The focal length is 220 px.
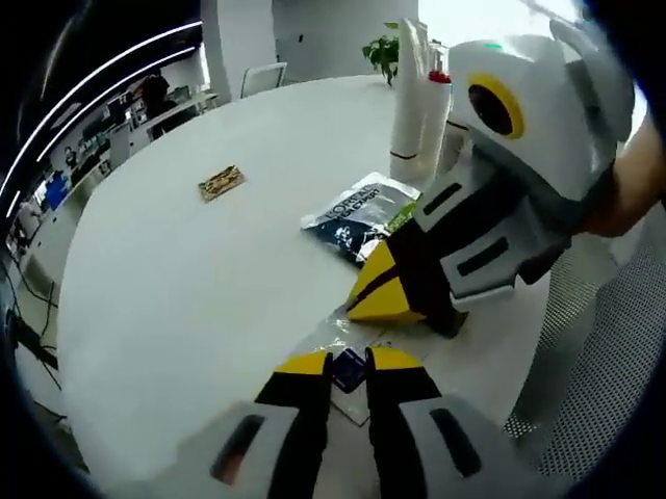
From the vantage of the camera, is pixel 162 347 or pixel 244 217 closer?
pixel 162 347

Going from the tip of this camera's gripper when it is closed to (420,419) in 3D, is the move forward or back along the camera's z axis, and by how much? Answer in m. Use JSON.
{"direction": "back", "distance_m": 0.074}

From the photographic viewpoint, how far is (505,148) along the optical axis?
0.215ft

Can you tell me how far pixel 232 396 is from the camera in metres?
0.106

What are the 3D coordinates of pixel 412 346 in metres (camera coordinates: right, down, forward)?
(0.049, 0.064, 0.126)

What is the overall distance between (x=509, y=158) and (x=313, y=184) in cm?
20.6

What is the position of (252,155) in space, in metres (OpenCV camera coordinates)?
(-0.137, -0.150, 0.313)

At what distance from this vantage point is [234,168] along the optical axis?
0.285m

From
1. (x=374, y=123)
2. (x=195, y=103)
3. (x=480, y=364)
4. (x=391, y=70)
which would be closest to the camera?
(x=480, y=364)

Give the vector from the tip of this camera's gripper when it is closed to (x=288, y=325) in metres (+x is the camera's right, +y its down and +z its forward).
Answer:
(-0.031, 0.002, 0.016)

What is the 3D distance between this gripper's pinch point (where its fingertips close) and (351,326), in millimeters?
18

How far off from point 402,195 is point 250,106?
0.706 m

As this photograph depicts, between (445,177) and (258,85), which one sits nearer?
(445,177)

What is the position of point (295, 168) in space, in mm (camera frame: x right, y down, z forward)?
(-56, -104, 271)

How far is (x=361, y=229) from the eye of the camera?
0.188m

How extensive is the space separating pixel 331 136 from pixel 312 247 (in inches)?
9.62

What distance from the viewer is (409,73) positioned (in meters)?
0.142

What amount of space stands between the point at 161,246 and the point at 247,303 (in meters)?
0.149

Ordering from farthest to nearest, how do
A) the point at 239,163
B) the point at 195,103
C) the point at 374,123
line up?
the point at 195,103
the point at 374,123
the point at 239,163

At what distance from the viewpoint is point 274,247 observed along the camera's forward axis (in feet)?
0.608

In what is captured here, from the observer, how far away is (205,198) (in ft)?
0.807

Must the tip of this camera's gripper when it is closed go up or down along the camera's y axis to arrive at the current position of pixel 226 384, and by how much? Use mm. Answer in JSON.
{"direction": "down", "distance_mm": 40}

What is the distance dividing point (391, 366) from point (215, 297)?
142mm

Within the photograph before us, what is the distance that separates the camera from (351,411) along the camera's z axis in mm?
102

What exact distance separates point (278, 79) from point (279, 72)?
0.066 meters

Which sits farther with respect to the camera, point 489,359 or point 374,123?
point 374,123

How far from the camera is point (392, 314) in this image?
0.107m
